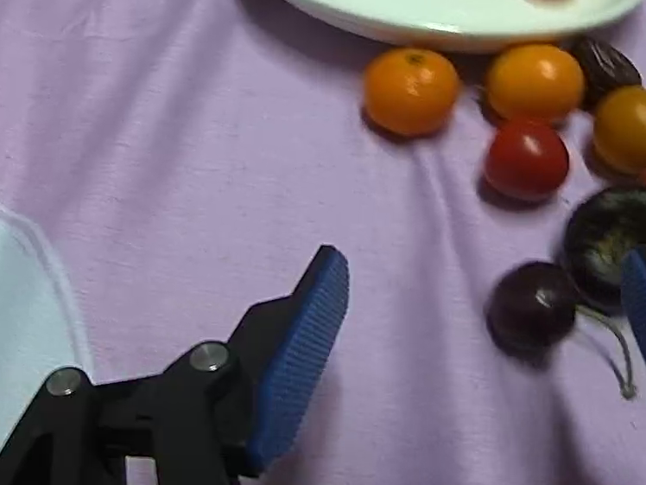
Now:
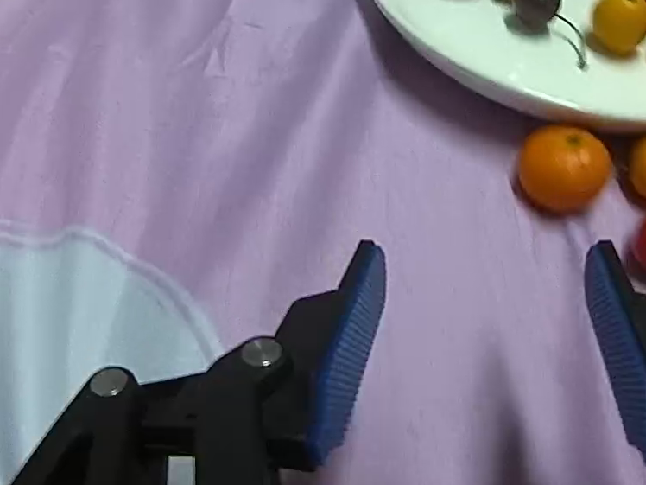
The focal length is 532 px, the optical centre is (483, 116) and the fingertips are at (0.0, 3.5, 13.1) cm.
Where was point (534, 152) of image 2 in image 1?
[376, 76]
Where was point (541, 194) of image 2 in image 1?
[384, 118]
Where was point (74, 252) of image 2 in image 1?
out of view
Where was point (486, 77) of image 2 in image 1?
[340, 9]
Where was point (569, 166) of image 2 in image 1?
[409, 87]
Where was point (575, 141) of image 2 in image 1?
[417, 60]
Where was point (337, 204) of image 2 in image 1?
[184, 142]
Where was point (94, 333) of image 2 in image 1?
out of view
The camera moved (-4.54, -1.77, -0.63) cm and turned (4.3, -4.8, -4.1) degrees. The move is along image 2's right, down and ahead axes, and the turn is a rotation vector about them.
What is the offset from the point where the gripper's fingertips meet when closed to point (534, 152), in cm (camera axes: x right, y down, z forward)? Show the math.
In image 1: (376, 76)
Lens distortion: small
With the camera's turn undone = (376, 76) rotated by (-4.3, 4.8, 4.1) degrees = (424, 110)
Disparity in x = 424 - 534 = -110 px
Pixels from centre = 424 - 483 = -59 px
Depth = (focal length × move right - pixels from centre × move ahead) / disparity = (532 × (-4.54) - (-59) × (-0.63)) / (-110) = (-2415.28 - 37.17) / (-110) = -2452.45 / (-110) = 22.3 cm
Right of the camera = (x - centre x) × depth / focal length = (534 - 483) × 22.3 / 532 = 2.1 cm
Down from the camera = (y - centre y) × depth / focal length = (152 - 116) × 22.3 / 532 = 1.5 cm
Offset = (right, down, depth) - fingertips = (2.1, 1.5, 22.3) - (0.0, 3.5, 13.1) = (2.1, -2.0, 9.2) cm
Would closing now pinch that exact spot? no
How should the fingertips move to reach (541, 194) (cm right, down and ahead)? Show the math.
In image 1: (384, 118)
Lens distortion: small
With the camera's turn undone = (384, 118) rotated by (-4.3, 4.8, 4.1) degrees = (428, 152)
Disparity in x = 428 - 541 = -113 px
Pixels from centre = 428 - 483 = -55 px
Depth = (focal length × move right - pixels from centre × move ahead) / disparity = (532 × (-4.54) - (-55) × (-0.63)) / (-113) = (-2415.28 - 34.65) / (-113) = -2449.93 / (-113) = 21.7 cm
Right of the camera = (x - centre x) × depth / focal length = (541 - 483) × 21.7 / 532 = 2.4 cm
Down from the camera = (y - centre y) × depth / focal length = (194 - 116) × 21.7 / 532 = 3.2 cm
Offset = (right, down, depth) - fingertips = (2.4, 3.2, 21.7) - (0.0, 3.5, 13.1) = (2.4, -0.3, 8.6) cm
Would closing now pinch that exact spot? no
